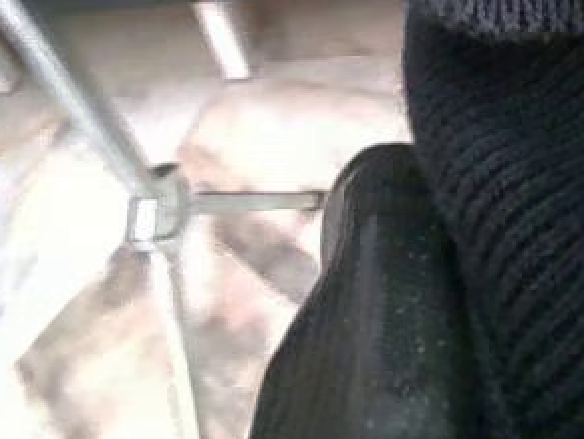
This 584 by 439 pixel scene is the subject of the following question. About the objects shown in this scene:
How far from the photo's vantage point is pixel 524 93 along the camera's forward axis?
0.201ft

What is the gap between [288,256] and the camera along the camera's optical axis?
3.291ft

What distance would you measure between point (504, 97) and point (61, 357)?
1.01 m

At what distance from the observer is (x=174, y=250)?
741 millimetres

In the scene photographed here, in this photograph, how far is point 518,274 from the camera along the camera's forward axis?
0.06 meters

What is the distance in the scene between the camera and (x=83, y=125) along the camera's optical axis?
2.099 ft

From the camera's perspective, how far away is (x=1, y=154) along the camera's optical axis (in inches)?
49.31

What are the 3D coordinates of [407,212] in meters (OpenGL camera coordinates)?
(0.010, 0.001, -0.068)

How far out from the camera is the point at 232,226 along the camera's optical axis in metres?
1.05

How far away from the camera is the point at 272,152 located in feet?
3.62

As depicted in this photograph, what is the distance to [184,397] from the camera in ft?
2.50

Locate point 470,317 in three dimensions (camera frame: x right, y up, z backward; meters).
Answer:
(0.014, -0.007, -0.062)

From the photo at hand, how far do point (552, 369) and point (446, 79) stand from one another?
2.4 centimetres

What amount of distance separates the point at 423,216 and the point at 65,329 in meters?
1.02

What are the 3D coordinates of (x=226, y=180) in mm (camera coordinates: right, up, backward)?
(-82, 53, -1101)

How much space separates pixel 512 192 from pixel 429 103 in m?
0.01
